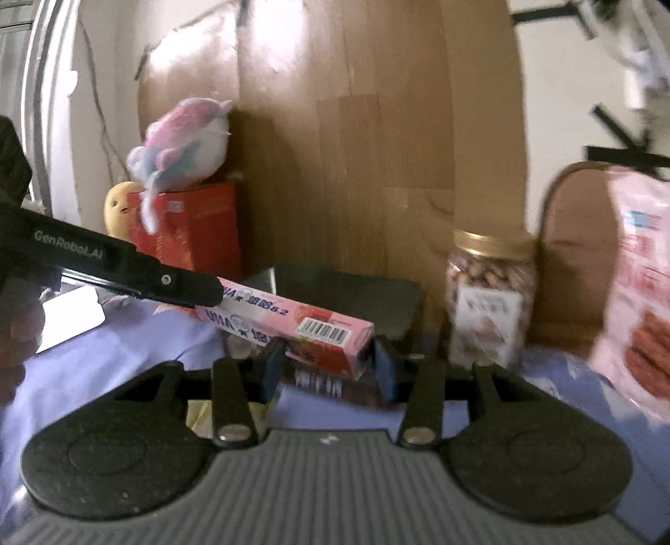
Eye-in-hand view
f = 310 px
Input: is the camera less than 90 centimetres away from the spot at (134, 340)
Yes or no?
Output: Yes.
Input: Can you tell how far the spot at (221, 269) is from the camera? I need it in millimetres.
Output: 467 millimetres.
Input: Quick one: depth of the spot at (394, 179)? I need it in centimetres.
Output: 36.5 centimetres.
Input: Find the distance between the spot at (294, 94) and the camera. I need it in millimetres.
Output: 384 millimetres.
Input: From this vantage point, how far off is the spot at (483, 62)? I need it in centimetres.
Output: 25.9 centimetres.
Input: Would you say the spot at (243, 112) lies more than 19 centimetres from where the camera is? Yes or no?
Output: Yes.
